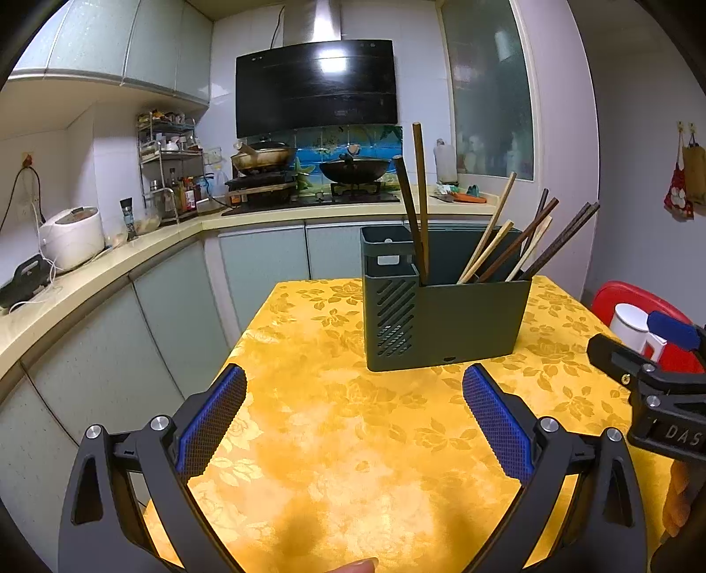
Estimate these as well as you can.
(1) Based on this photo, what's the distance between the dark green utensil holder at (446, 318) and the surface at (250, 214) (millimetres)? Tell me briefly.
Solution: approx 901 mm
(2) So how far away from us is the dark green utensil holder at (446, 318) in this picture (millimetres)? Tell me briefly.
Solution: Somewhere near 295 mm.
(3) Can you tell how far the surface at (437, 119) is from the camera (millimetres)? Tell me briefly.
Solution: Around 1247 mm.
(4) Is it the surface at (377, 130) or the surface at (201, 344) that's closer to the camera? Answer in a sentence.
Solution: The surface at (201, 344) sits closer.
(5) So how far away from us is the surface at (236, 301) in this picture (millimetres)? Tell me briefly.
Solution: About 1109 mm from the camera.
